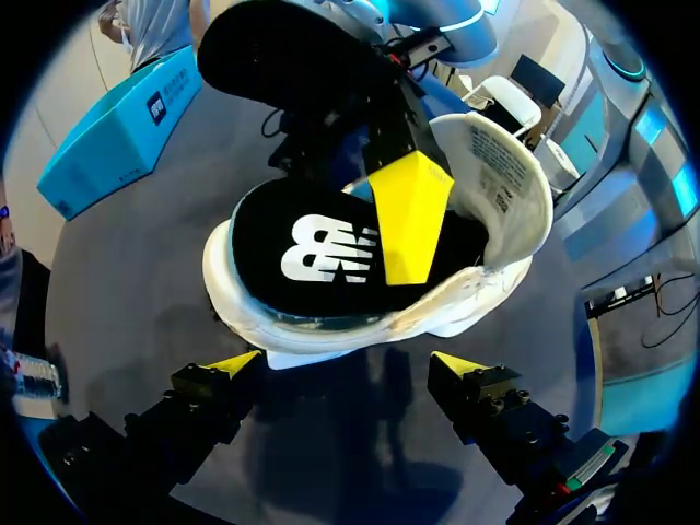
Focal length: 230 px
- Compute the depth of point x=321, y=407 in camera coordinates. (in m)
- 0.163 m or so.
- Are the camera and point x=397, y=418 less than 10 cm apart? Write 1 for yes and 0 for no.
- 0
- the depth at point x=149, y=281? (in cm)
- Point x=149, y=281 sits about 18.3 cm away.
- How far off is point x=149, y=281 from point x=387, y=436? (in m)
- 0.283 m
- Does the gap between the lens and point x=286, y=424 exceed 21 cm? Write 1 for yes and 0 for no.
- 0
